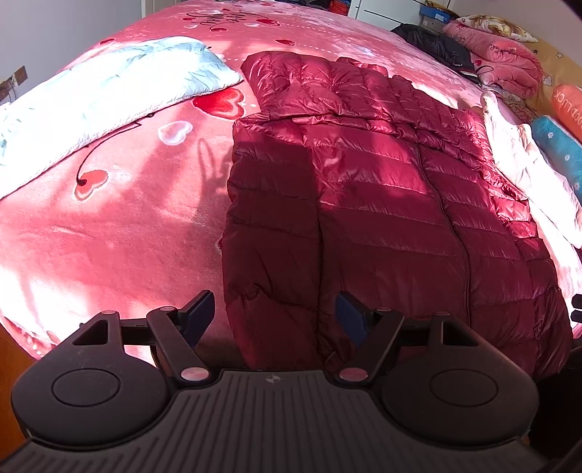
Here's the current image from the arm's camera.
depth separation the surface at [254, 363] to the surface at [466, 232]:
108 millimetres
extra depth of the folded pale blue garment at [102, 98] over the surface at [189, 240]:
46 millimetres
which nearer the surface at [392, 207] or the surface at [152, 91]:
the surface at [392, 207]
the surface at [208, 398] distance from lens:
54 millimetres
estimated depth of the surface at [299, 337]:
172 millimetres
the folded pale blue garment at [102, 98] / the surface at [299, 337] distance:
372 millimetres
